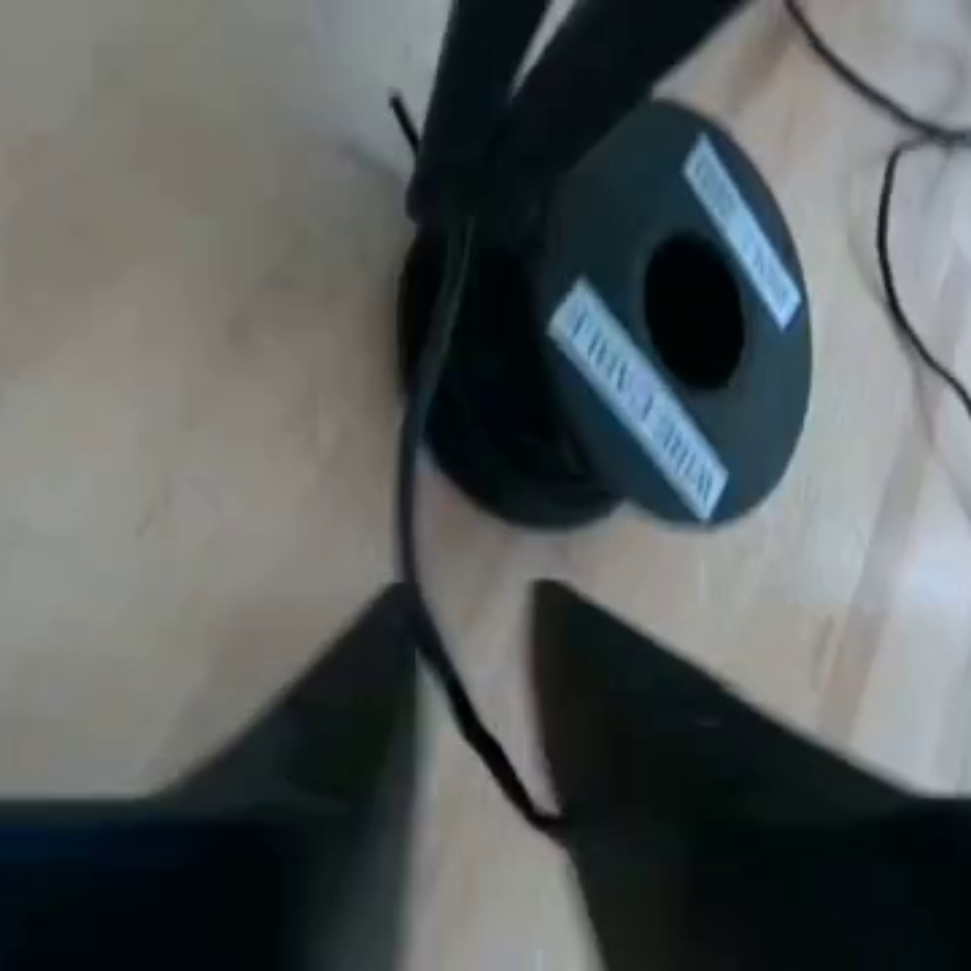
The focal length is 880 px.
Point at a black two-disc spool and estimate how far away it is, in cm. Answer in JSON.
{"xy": [629, 362], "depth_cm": 12.7}
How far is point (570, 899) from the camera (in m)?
0.151
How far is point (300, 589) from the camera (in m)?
0.129
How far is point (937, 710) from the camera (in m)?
0.226
